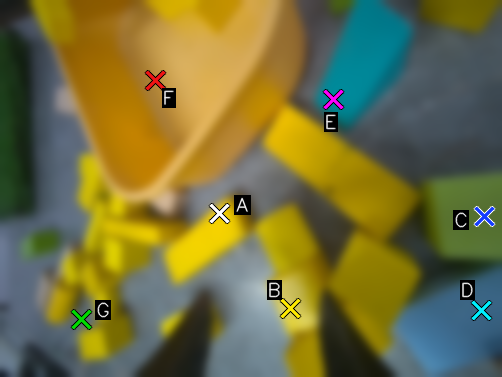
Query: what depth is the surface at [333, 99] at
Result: Somewhere near 12.2 cm.
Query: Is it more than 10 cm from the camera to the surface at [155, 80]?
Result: Yes.
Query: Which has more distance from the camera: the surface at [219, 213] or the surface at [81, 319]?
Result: Probably the surface at [81, 319].
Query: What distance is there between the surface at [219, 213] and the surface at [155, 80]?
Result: Roughly 15.0 cm in a straight line.
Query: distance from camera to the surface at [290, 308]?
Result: It's about 11.7 cm away.
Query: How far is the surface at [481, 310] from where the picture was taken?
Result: The camera is 8.6 cm from the surface at [481, 310].
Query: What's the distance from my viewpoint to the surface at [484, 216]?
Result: Approximately 7.5 cm.
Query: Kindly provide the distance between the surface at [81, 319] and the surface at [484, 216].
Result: approx 44.3 cm
